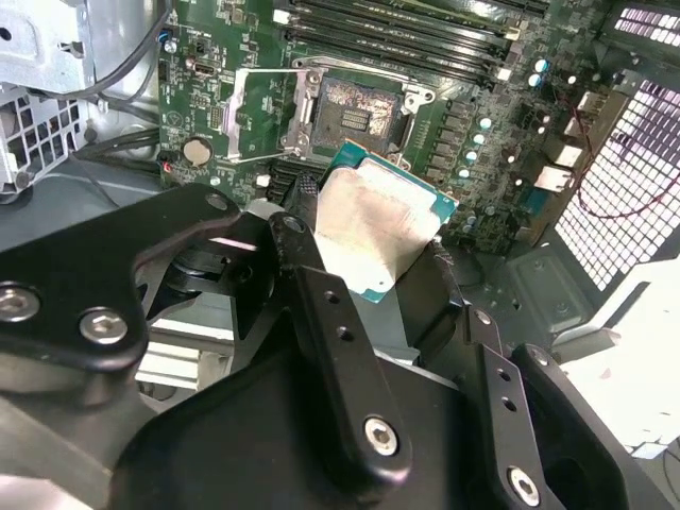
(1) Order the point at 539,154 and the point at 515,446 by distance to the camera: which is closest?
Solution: Checking the point at 539,154 against the point at 515,446, the one with less depth is the point at 515,446.
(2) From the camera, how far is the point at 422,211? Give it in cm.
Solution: The distance from the camera to the point at 422,211 is 14.0 centimetres.
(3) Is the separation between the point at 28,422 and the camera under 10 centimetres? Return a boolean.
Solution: true
